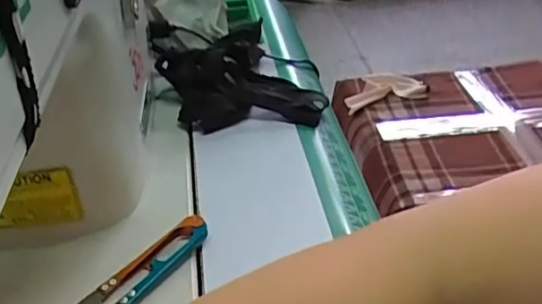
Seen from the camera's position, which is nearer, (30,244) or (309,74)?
(30,244)

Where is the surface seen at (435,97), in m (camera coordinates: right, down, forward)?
(0.274, -0.090, 0.955)

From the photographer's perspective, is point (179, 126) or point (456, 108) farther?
point (456, 108)

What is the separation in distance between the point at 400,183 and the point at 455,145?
127 mm

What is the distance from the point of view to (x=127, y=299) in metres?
0.295

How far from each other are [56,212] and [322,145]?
182 mm

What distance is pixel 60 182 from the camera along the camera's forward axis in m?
0.317

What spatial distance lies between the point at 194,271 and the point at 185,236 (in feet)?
0.079

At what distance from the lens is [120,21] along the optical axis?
338 mm

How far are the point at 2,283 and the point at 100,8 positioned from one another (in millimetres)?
161

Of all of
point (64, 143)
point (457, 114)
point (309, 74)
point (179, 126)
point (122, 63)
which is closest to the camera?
point (64, 143)

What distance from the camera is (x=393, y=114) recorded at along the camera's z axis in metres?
0.927

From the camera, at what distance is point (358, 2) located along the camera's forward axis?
78.77 inches

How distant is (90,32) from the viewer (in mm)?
305

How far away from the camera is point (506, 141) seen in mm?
834

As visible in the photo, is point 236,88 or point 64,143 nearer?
point 64,143

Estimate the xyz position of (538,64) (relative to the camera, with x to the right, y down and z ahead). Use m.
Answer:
(0.461, -0.150, 0.985)

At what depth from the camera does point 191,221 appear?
1.083 ft

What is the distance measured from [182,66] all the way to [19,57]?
0.264 metres

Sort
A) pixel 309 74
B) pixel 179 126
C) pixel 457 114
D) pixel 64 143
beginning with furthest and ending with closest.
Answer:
pixel 457 114, pixel 309 74, pixel 179 126, pixel 64 143

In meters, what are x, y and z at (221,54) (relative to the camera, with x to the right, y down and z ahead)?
(-0.039, -0.077, 0.447)

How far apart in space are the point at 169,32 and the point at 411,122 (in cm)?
54.6

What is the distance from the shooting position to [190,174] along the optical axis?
1.288ft
